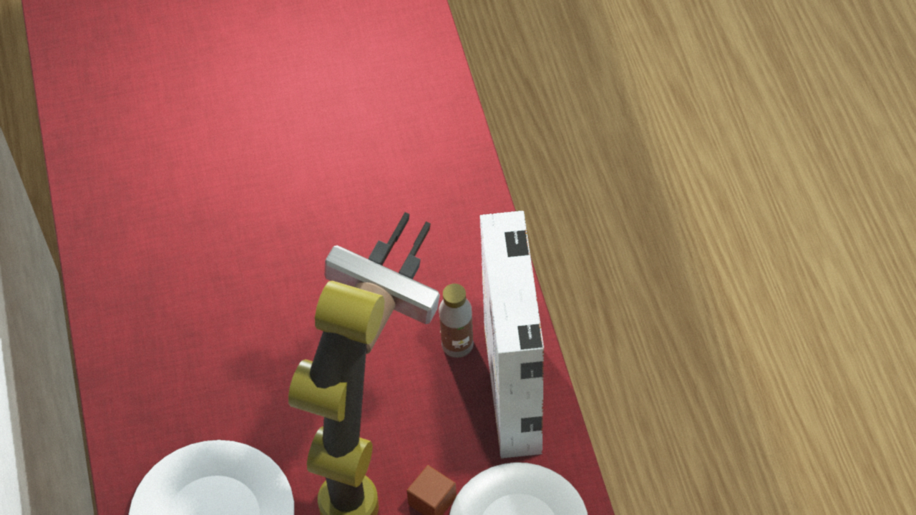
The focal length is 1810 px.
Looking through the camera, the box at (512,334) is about 2.14m away.
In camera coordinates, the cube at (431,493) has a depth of 2.28m.
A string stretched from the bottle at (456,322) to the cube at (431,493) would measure 0.23m.
